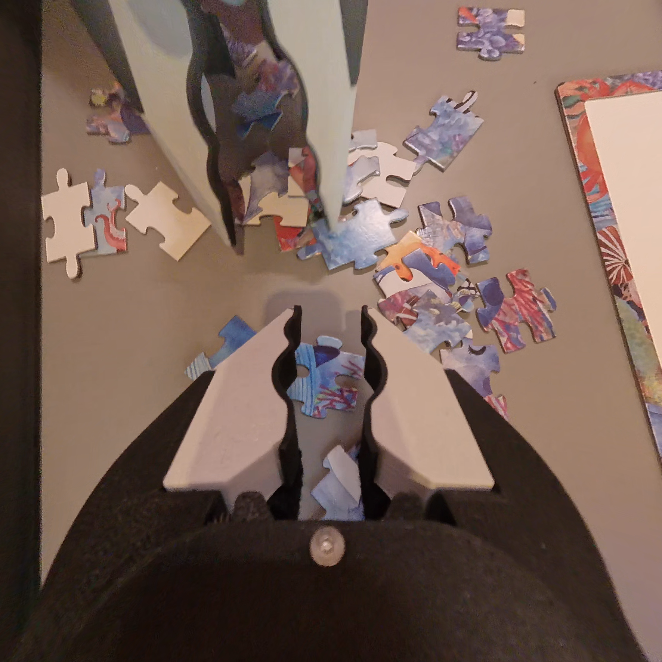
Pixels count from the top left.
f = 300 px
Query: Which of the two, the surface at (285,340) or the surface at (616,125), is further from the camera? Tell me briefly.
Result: It's the surface at (616,125).
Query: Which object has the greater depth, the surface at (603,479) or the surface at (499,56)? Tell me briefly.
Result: I think the surface at (499,56).
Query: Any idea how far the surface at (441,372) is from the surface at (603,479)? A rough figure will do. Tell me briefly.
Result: Best guess: 16 cm.
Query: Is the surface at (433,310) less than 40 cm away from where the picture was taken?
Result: Yep
